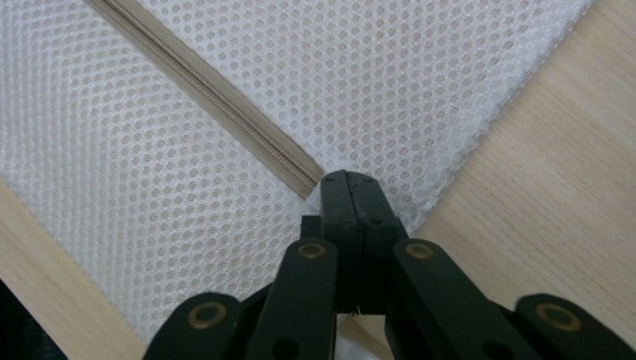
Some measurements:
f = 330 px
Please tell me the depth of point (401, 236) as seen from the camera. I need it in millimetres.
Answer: approx. 76 mm
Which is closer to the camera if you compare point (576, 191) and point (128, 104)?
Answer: point (576, 191)
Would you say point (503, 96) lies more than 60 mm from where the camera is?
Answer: yes
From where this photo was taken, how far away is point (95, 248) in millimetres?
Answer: approx. 126 mm
